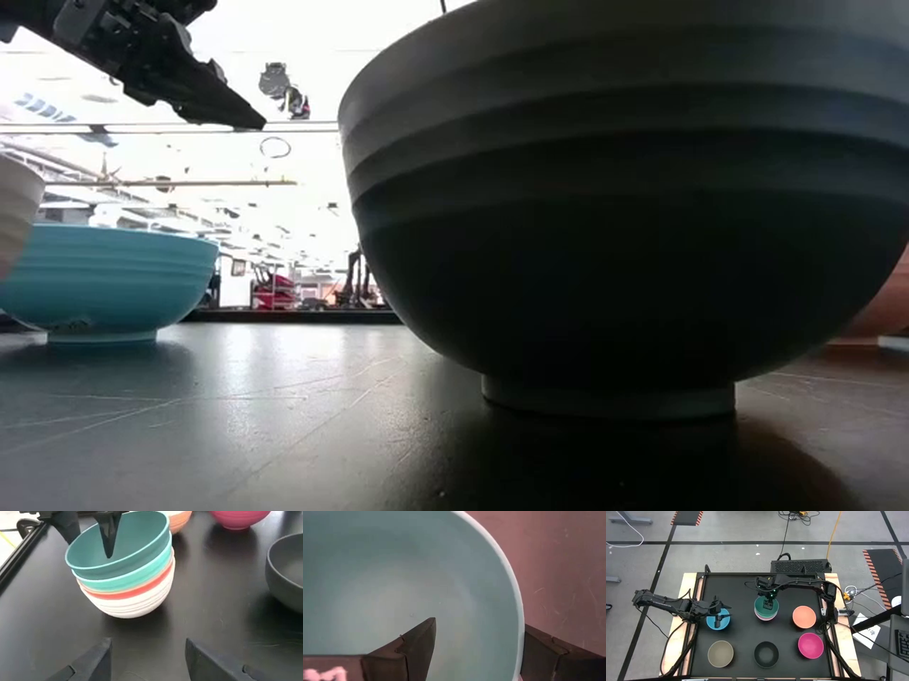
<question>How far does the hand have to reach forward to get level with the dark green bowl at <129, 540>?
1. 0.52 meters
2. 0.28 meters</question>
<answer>2</answer>
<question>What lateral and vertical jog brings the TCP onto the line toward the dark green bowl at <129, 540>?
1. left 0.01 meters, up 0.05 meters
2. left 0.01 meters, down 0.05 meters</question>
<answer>1</answer>
